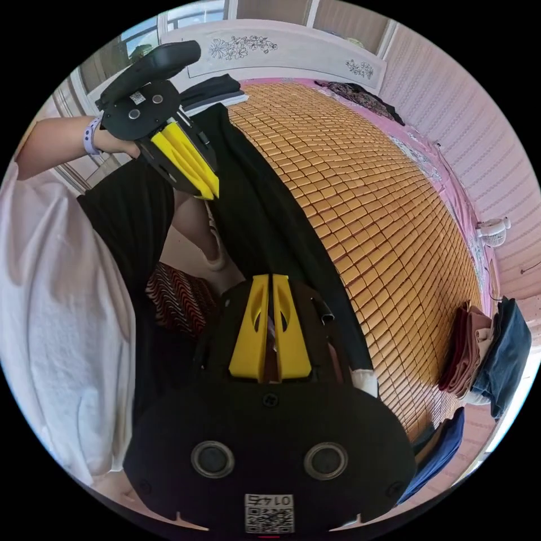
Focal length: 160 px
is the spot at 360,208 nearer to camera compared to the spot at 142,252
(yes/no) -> no
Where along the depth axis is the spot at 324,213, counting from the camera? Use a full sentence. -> The depth of the spot at 324,213 is 34.3 centimeters.
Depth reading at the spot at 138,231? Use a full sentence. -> The distance from the camera to the spot at 138,231 is 23.5 centimeters.
